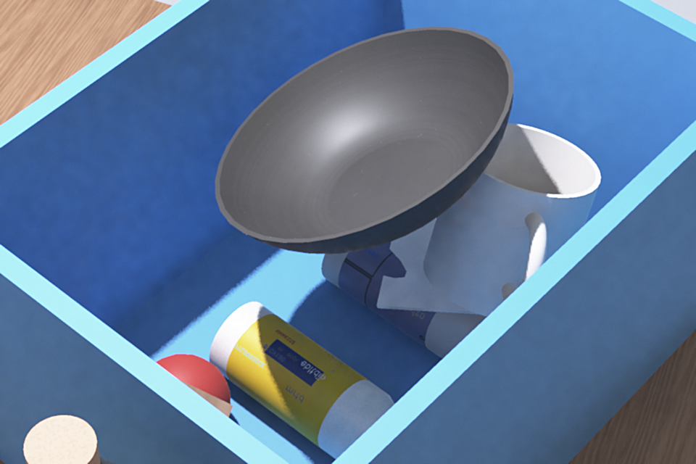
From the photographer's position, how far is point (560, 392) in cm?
99.3

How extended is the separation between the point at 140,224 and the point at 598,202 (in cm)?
30.7

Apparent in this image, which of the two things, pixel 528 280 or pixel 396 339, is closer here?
pixel 528 280

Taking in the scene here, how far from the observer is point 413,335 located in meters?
1.12

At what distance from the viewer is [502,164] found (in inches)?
42.16

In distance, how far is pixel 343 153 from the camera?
1.05m

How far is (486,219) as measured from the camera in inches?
39.46

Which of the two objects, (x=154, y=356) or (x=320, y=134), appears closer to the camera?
(x=320, y=134)

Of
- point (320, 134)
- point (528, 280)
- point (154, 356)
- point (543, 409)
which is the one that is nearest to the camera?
point (528, 280)

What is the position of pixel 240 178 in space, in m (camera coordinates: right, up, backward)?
(-0.064, 0.032, -1.027)

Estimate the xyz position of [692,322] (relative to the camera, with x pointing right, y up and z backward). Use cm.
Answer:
(22.7, -6.0, -113.7)

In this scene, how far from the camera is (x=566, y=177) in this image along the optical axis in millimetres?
1059

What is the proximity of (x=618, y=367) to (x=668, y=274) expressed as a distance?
66mm

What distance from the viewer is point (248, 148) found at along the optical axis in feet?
3.42

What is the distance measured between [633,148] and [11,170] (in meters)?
0.40

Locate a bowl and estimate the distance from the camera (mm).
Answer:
(368, 141), 1054 mm

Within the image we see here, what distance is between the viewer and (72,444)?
0.71 m

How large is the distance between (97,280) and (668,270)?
0.36 meters
